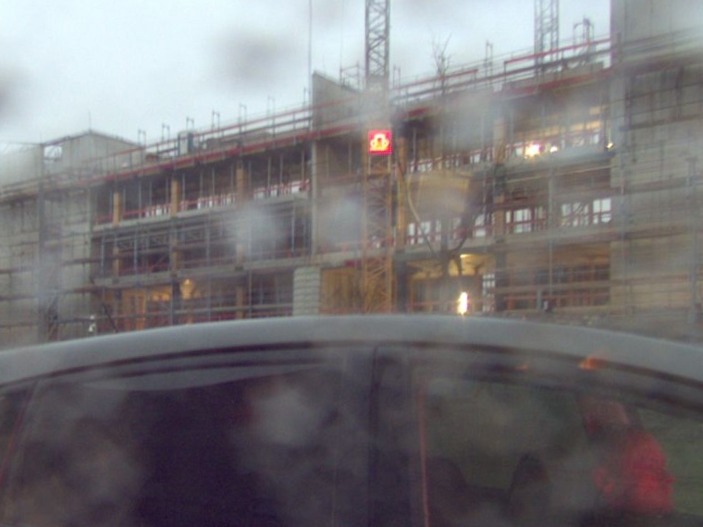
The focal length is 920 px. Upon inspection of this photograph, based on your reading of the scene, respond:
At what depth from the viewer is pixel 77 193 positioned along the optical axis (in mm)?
64382

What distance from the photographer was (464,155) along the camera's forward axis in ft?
34.4

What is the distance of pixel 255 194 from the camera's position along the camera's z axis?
188 feet

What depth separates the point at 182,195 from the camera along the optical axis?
60041 mm

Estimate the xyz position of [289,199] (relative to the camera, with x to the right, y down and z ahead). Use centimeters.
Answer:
(-377, -370, 5549)

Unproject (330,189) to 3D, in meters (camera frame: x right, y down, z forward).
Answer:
(-1.44, -4.25, 56.42)

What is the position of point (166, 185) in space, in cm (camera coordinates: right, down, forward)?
(-1275, -533, 6300)

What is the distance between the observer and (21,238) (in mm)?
67914

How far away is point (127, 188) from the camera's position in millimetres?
63367

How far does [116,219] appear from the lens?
6278 centimetres

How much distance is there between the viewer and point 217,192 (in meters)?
64.7

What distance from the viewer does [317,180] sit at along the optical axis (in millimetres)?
55181
